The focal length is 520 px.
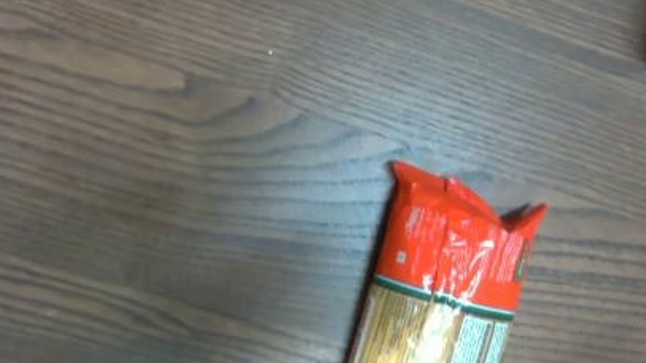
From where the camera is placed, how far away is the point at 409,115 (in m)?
0.31

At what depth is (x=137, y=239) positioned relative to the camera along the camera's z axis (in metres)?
0.29

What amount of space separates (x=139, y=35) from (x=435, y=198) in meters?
0.19

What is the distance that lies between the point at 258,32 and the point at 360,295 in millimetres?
162

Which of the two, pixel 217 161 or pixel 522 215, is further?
pixel 522 215

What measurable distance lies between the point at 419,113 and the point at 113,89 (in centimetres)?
17.4

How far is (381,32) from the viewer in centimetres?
31.0

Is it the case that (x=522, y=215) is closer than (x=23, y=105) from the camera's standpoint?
No

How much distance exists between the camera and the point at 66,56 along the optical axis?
28.8cm

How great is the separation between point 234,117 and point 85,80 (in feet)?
0.27

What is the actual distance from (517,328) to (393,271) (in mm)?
99

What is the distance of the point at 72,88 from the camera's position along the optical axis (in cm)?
28.7

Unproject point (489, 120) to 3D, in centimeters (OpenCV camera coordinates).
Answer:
(10.1, -3.7, 31.5)

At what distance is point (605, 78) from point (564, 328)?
159 millimetres

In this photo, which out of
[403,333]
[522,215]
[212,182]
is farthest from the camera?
[522,215]

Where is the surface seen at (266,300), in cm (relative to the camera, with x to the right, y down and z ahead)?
(-3.2, 6.8, 29.4)

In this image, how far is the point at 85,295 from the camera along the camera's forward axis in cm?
28.2

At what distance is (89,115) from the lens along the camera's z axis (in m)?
0.29

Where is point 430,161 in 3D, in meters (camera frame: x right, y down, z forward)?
(0.064, -0.012, 0.310)

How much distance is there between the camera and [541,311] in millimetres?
313

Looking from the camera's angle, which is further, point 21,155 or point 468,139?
point 468,139

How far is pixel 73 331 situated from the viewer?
28.0 cm

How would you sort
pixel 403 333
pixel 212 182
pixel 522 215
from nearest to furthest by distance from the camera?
pixel 403 333, pixel 212 182, pixel 522 215
